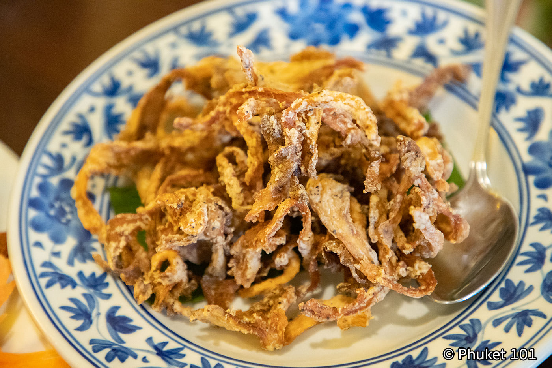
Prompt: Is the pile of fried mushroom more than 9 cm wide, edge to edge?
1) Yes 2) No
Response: 1

